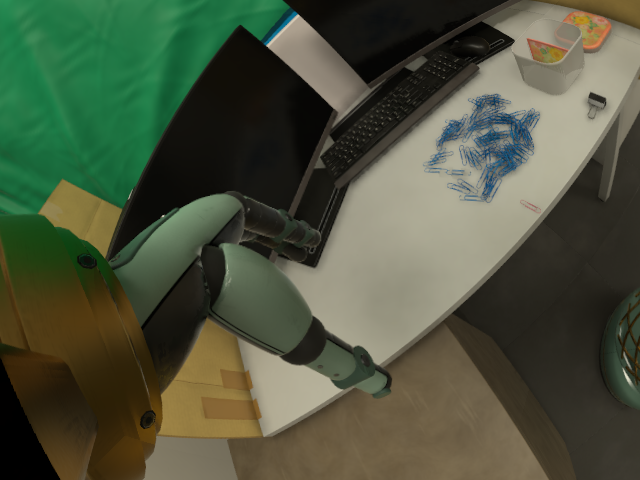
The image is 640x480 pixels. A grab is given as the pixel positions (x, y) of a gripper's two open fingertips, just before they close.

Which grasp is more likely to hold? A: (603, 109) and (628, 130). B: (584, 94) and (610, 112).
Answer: B

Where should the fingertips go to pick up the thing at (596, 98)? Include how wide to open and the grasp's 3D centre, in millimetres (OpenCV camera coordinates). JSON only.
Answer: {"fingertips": [[583, 96], [608, 113]], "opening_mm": 59, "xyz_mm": [462, -227, 286]}

